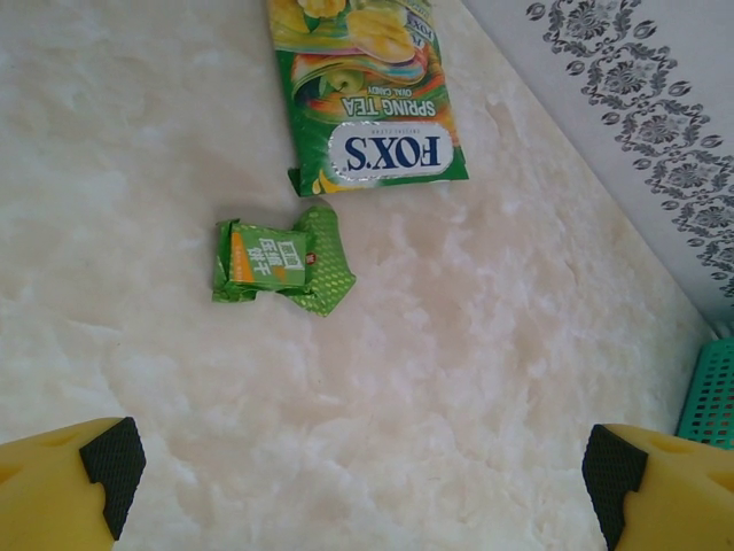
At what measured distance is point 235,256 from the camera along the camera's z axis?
0.762 ft

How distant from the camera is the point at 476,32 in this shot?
0.383 m

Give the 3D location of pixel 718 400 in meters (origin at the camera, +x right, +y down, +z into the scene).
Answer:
(0.383, 0.129, 0.475)

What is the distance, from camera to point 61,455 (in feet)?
0.241

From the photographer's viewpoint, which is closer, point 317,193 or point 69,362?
point 69,362

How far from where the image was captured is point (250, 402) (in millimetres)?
245

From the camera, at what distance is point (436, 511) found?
0.995ft

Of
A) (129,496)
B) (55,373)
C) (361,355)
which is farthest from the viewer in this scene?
(361,355)

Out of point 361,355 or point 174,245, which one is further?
point 361,355

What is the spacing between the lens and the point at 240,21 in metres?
0.268

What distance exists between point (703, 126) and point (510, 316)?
23.0 cm

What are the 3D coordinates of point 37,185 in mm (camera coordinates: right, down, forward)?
(-148, -43, 205)

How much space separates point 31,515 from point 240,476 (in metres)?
0.187

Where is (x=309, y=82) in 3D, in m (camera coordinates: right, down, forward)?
(-0.030, -0.117, 0.267)

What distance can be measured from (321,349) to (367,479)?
86mm

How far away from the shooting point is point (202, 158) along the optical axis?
9.71 inches

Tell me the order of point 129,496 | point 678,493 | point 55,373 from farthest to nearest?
point 55,373, point 129,496, point 678,493

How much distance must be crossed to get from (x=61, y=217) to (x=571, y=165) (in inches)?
16.67

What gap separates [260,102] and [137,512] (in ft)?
0.747

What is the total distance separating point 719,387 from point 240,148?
0.544 meters

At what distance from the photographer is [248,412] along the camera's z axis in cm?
24.4

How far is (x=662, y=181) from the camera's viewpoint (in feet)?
1.425

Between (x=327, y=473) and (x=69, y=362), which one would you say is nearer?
(x=69, y=362)
